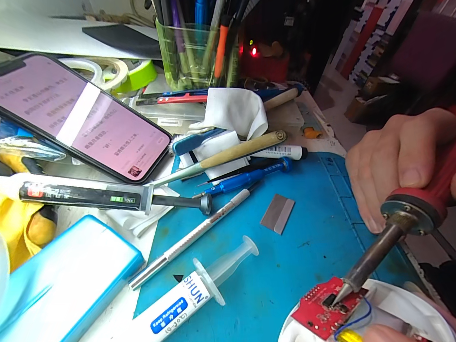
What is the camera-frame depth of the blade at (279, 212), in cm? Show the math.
Opposite edges: (284, 196), (270, 229)
Real size across the line of sight ≈ 3.2 cm
Size in the image = √((284 - 270)² + (229 - 196)²) = 36 px
Focal length ≈ 190 px
Depth = focal length · real size / size in the image = 190 · 3.2 / 36 = 16.9 cm
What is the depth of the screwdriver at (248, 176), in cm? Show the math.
Opposite edges: (193, 198), (292, 161)
Real size across the line of sight ≈ 9.9 cm
Size in the image = √((292 - 193)² + (198 - 161)²) = 106 px
Depth = focal length · real size / size in the image = 190 · 9.9 / 106 = 17.7 cm
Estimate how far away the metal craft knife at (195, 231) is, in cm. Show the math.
Opposite edges: (129, 287), (259, 183)
Real size across the line of sight ≈ 13.4 cm
Size in the image = √((259 - 129)² + (287 - 183)²) = 166 px
Depth = focal length · real size / size in the image = 190 · 13.4 / 166 = 15.3 cm
